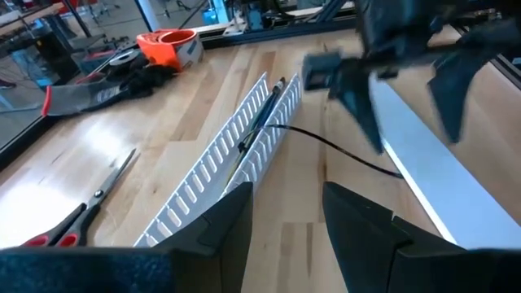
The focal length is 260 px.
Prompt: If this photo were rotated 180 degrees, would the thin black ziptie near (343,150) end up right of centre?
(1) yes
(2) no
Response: 2

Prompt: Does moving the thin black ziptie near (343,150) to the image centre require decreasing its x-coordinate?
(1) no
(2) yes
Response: 2

